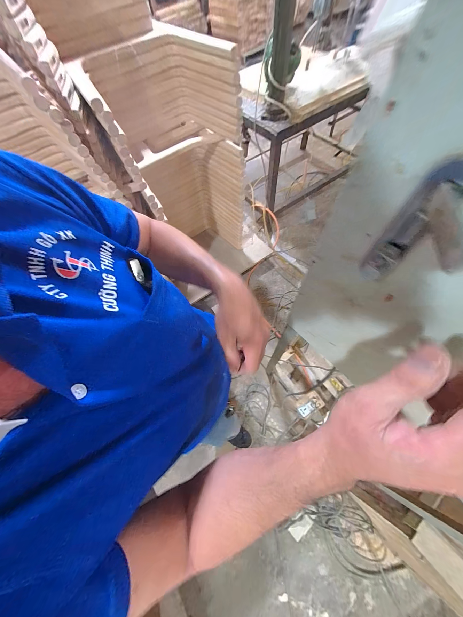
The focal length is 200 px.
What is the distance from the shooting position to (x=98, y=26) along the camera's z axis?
0.805 m

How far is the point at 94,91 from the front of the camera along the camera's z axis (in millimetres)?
725

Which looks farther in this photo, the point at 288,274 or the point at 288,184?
the point at 288,184

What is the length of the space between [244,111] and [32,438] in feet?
6.226

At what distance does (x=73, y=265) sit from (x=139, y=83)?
1.259 meters

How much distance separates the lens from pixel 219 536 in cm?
23.2

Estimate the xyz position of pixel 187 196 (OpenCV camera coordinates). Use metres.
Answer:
(-0.326, -0.829, 1.484)

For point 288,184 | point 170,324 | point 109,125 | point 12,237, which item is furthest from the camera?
point 288,184

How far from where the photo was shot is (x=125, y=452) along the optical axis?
0.620ft

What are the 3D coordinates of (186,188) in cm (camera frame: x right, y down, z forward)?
(-31.8, -85.4, 142.2)

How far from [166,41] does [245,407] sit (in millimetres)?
1820

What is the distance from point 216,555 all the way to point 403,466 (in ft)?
0.794

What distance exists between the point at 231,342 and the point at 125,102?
1.283m

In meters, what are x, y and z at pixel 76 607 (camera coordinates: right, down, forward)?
(-0.115, 0.221, 0.148)

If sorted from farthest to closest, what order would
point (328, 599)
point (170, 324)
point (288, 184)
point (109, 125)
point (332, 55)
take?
point (288, 184) → point (332, 55) → point (328, 599) → point (109, 125) → point (170, 324)

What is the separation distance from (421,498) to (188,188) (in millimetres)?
1894

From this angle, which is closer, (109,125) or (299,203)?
(109,125)

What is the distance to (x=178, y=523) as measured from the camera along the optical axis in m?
0.232

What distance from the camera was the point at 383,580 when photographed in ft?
3.103

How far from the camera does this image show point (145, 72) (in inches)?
35.02

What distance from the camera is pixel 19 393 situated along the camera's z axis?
5.27 inches

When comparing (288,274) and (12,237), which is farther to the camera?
(288,274)

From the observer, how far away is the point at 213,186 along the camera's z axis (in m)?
1.339
